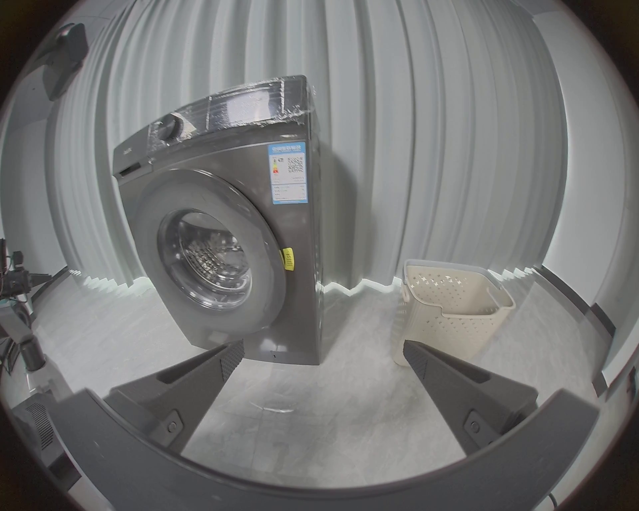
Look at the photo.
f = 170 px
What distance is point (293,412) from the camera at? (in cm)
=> Around 44.2 cm
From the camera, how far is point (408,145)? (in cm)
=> Around 68.5 cm
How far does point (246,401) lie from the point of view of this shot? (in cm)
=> Around 46.4 cm
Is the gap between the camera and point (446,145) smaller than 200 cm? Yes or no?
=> Yes
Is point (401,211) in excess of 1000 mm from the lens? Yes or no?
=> No
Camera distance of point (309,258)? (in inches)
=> Around 14.6 in
